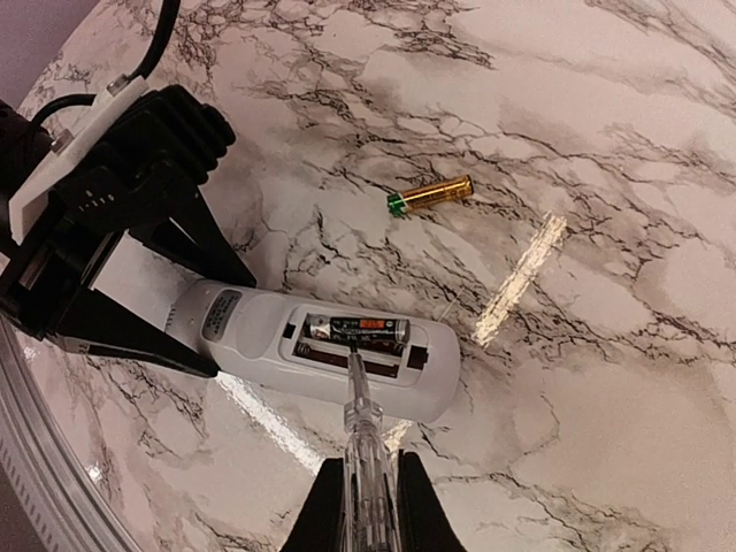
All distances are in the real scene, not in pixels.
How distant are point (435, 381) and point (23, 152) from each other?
19.3 centimetres

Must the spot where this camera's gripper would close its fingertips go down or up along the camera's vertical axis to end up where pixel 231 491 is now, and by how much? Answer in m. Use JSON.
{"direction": "down", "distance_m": 0.069}

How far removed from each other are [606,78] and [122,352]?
0.289 m

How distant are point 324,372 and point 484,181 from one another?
0.396 feet

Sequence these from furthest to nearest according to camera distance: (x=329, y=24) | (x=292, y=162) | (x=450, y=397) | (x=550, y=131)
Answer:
(x=329, y=24), (x=292, y=162), (x=550, y=131), (x=450, y=397)

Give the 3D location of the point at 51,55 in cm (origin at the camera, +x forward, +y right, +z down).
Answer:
(38.8, -44.2, -31.2)

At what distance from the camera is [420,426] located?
17.3cm

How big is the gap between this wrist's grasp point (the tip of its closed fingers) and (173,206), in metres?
0.082

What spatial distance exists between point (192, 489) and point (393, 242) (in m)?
0.183

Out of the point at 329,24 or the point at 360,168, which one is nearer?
the point at 360,168

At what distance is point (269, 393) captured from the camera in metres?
0.196

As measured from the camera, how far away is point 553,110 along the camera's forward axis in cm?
18.8

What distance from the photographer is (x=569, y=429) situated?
0.508ft

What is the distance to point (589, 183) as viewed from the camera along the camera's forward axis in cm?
17.6

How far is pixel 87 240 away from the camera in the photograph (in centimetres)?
12.7

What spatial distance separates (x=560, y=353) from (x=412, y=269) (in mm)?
82

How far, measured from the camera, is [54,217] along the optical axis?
4.59 inches

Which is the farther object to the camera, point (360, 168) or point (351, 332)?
point (360, 168)

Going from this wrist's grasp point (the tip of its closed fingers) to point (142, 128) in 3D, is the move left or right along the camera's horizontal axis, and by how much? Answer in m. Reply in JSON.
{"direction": "left", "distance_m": 0.052}

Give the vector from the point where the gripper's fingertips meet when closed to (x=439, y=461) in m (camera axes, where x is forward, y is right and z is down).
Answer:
(0.073, 0.035, 0.036)

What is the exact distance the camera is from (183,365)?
0.157m

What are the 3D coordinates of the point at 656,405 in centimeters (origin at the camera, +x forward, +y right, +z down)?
(14.5, 14.1, 6.3)

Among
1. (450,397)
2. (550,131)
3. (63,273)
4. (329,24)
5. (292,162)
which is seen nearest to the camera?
(63,273)

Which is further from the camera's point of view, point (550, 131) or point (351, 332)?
point (550, 131)

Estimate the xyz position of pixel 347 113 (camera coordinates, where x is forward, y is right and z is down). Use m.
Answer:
(0.220, -0.006, -0.094)

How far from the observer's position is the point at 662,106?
171 millimetres

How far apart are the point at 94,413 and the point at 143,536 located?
9.2cm
